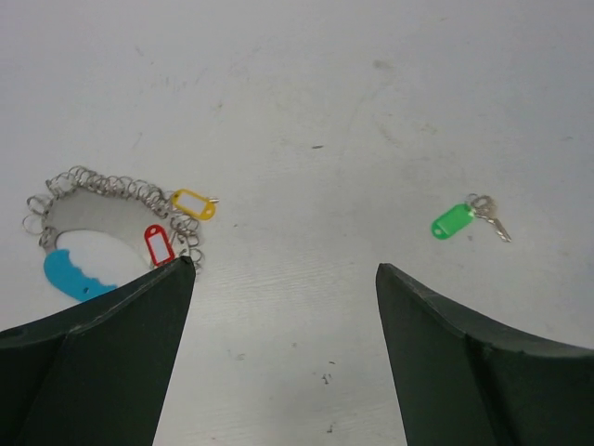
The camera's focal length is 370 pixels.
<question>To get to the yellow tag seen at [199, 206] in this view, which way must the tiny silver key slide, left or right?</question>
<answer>left</answer>
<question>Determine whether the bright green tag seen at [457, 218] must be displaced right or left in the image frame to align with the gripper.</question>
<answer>left</answer>
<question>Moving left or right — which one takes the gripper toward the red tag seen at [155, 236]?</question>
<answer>left</answer>
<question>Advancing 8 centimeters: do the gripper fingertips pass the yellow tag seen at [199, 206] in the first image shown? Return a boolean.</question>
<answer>false</answer>
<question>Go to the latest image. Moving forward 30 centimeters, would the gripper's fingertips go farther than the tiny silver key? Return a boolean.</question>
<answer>true</answer>
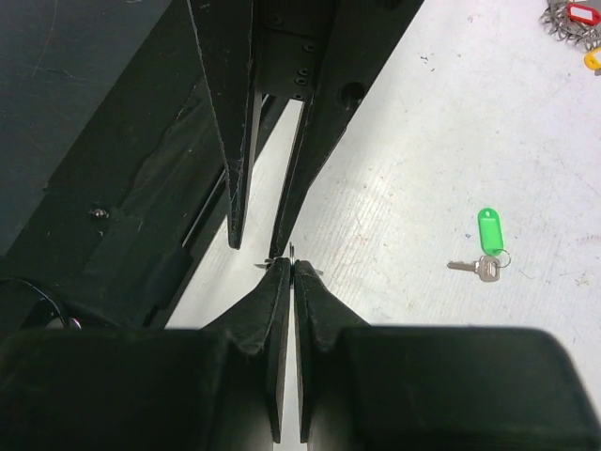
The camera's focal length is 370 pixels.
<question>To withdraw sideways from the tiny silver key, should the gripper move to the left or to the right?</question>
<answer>left</answer>
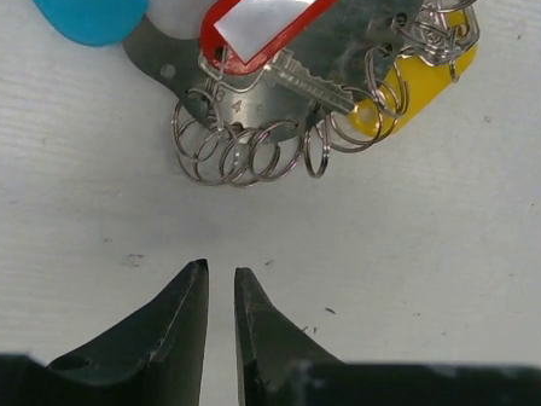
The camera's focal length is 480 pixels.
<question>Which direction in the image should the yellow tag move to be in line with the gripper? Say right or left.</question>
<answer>left</answer>
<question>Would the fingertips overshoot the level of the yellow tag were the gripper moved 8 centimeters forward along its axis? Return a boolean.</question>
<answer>true</answer>
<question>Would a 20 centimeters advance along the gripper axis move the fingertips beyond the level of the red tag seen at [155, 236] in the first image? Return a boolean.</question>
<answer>true</answer>
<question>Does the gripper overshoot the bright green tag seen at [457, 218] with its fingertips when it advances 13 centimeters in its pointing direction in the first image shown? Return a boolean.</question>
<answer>false</answer>
